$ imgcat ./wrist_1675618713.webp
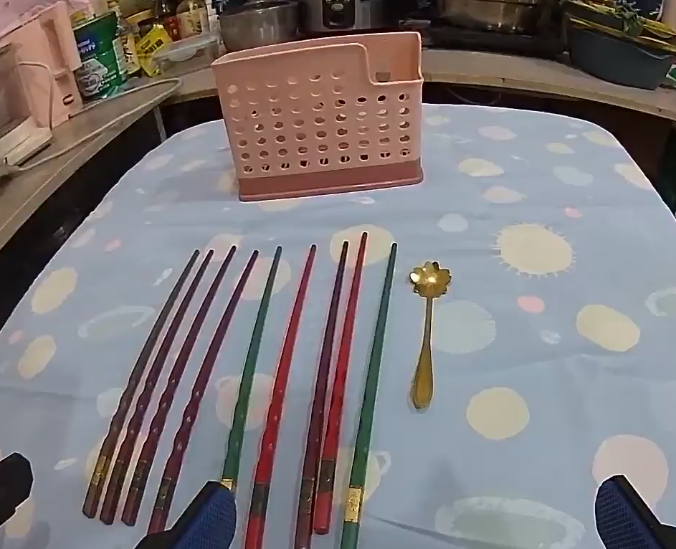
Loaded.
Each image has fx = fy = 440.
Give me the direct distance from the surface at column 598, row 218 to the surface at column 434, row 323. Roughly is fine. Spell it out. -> two hundred ten millimetres
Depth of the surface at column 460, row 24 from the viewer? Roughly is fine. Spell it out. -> eight hundred seven millimetres
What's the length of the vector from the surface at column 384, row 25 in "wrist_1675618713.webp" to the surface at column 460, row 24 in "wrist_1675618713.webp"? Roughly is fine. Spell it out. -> two hundred six millimetres
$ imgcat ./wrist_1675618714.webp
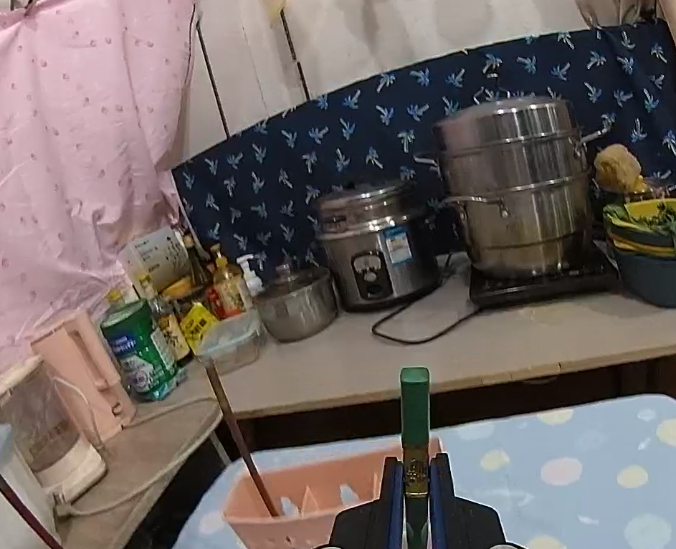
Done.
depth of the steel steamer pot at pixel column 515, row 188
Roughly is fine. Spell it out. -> seven hundred three millimetres
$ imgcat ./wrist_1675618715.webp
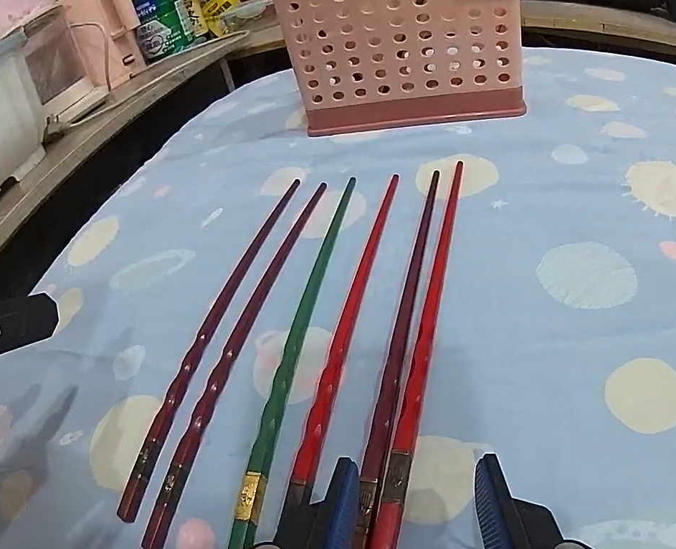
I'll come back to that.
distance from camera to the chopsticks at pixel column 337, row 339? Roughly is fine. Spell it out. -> one hundred ninety-six millimetres
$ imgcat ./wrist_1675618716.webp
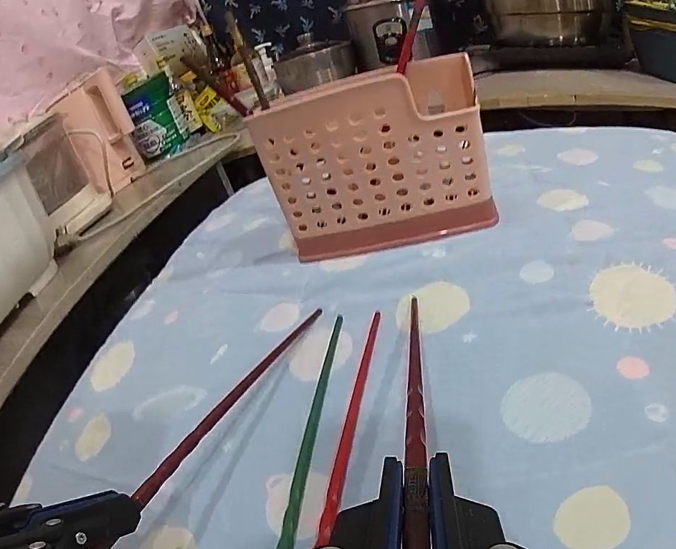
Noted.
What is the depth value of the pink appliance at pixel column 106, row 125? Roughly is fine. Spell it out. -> seven hundred fifty-four millimetres
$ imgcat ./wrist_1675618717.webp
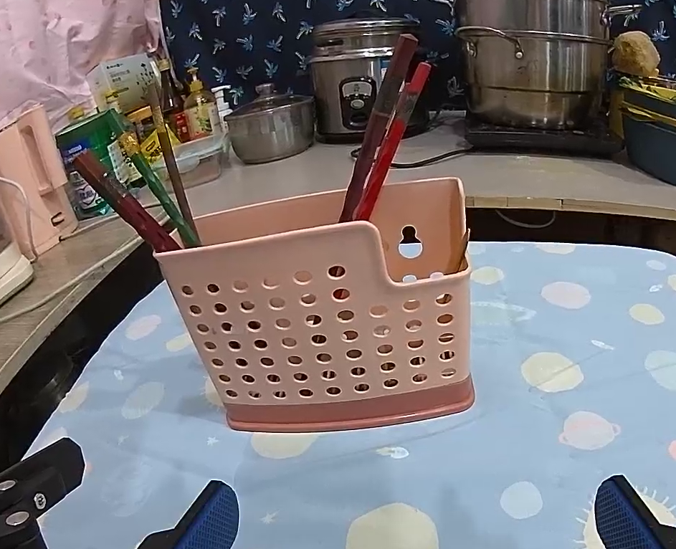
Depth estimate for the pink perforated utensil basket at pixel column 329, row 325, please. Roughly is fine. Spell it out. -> two hundred fifty-nine millimetres
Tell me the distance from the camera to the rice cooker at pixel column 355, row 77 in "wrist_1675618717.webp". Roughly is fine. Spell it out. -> eight hundred five millimetres
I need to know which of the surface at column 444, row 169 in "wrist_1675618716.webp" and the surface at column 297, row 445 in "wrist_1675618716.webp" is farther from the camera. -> the surface at column 444, row 169 in "wrist_1675618716.webp"
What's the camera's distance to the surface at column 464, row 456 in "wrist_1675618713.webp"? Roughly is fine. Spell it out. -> two hundred eleven millimetres
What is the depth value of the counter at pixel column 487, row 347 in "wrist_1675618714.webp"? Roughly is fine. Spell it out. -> six hundred sixty-eight millimetres
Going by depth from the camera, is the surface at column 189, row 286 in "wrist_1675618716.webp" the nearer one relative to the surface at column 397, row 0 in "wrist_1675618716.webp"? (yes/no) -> yes
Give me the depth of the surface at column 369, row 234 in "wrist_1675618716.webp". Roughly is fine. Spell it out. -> three hundred ninety millimetres
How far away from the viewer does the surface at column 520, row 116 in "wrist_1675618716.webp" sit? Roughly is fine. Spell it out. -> six hundred twenty-eight millimetres
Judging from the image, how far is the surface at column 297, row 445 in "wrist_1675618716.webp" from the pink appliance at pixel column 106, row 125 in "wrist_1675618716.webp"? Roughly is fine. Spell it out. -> seven hundred eighty-one millimetres
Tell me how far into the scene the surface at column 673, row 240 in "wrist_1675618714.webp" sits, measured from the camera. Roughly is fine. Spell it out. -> five hundred twenty-two millimetres
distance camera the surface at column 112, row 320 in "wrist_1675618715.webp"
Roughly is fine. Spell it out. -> two hundred sixty-seven millimetres
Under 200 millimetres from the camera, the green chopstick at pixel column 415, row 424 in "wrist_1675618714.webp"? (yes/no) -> yes
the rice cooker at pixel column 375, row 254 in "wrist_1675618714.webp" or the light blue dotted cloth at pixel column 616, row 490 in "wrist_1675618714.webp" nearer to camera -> the light blue dotted cloth
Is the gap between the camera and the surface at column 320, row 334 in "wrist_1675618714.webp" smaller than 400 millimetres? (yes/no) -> no
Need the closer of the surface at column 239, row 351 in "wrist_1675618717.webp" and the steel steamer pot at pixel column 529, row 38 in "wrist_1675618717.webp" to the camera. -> the surface at column 239, row 351 in "wrist_1675618717.webp"
